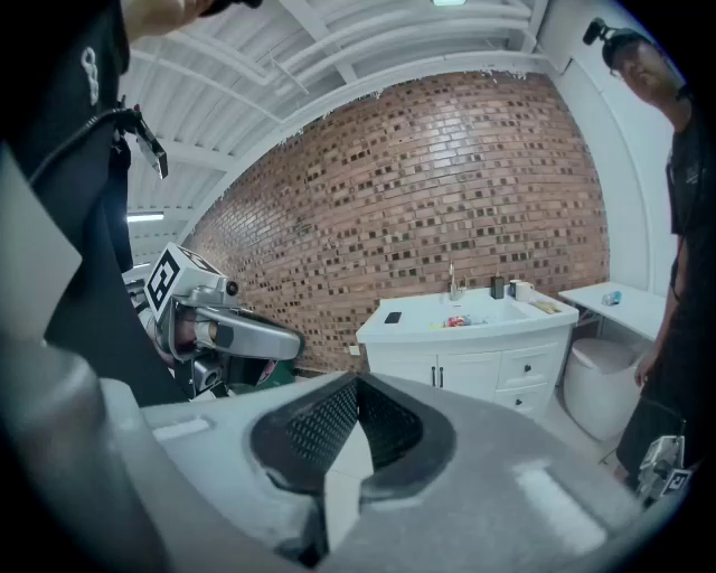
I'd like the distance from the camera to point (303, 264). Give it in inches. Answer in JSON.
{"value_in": 56.0}
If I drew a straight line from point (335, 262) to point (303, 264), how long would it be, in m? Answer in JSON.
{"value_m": 0.317}
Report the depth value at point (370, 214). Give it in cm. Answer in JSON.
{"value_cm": 111.6}
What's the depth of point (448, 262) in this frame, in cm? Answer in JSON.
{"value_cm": 100.1}
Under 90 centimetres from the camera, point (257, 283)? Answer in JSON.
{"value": false}
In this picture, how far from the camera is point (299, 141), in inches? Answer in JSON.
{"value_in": 47.0}
